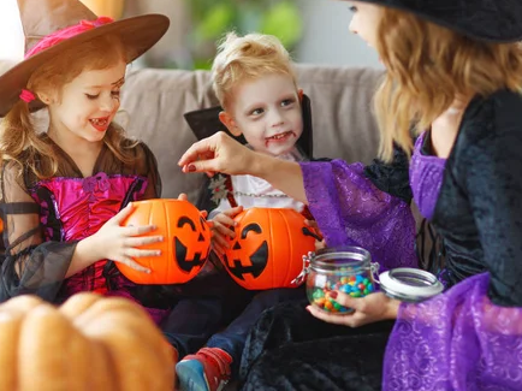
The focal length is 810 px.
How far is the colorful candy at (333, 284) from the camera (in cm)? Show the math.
Endpoints: (306, 292), (375, 290)
True span ≈ 13.6 cm
Span in the image = √((375 − 306)² + (292 − 290)²) = 69 px
Depth = focal length × true span ÷ span in the image = 810 × 13.6 ÷ 69 = 159.7 cm
